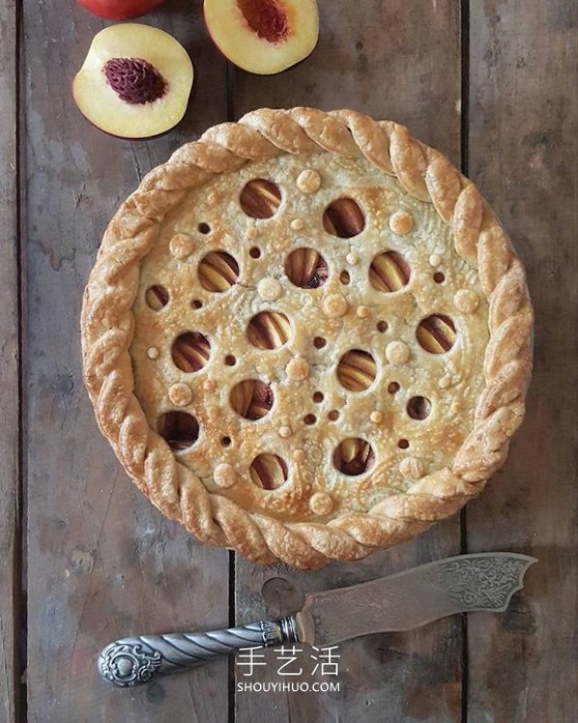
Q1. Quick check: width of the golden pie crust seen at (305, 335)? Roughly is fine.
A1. I'd estimate 25 cm.

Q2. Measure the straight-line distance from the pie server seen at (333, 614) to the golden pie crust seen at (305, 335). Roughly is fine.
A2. About 17 cm apart.

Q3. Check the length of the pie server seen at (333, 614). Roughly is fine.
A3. It's 26 cm long.

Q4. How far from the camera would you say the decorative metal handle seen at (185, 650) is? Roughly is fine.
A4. Roughly 74 cm from the viewpoint.

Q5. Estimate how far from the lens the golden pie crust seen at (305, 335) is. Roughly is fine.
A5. Approximately 69 cm.

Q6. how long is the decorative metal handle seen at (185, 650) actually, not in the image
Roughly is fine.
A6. 12 cm, roughly.

